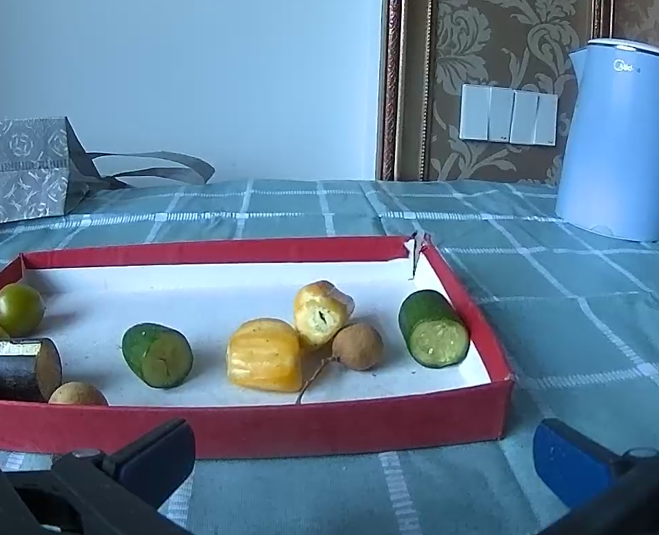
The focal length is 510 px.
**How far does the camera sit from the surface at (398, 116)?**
75.9 cm

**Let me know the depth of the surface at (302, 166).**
83.8 cm

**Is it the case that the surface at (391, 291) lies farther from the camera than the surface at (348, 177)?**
no

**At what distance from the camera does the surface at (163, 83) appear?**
76.9 cm

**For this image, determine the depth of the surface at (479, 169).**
81.1 cm

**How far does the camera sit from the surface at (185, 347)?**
26.6 cm

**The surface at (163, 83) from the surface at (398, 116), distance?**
38.0 cm

